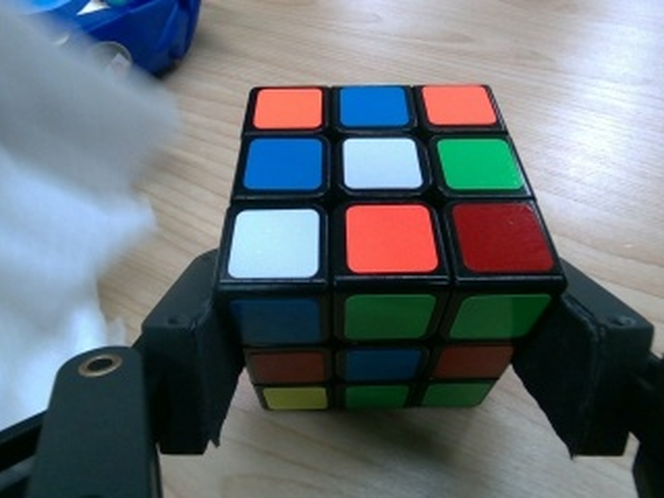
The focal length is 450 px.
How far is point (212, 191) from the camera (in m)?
0.163
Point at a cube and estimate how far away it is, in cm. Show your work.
Position in the image: (386, 250)
Edge pixels: (220, 247), (552, 247)
Span in the image = 552 - 220 = 332 px
Actual span: about 5.0 cm
Depth = focal length * actual span / span in the image = 450 * 5.0 / 332 = 6.8 cm
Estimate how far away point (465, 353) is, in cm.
7.9
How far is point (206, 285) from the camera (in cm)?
7.5
